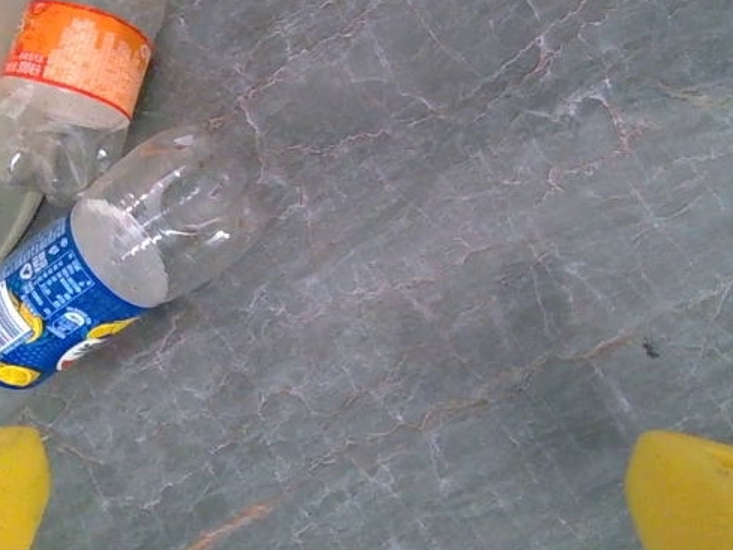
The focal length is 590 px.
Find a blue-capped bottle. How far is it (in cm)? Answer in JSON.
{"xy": [174, 212], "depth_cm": 24.2}
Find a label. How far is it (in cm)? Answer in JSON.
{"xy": [41, 309], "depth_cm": 24.3}
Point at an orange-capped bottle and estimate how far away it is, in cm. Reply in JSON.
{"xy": [51, 128], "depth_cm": 25.8}
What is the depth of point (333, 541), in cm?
25.5
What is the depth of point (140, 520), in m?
0.285
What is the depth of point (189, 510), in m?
0.277
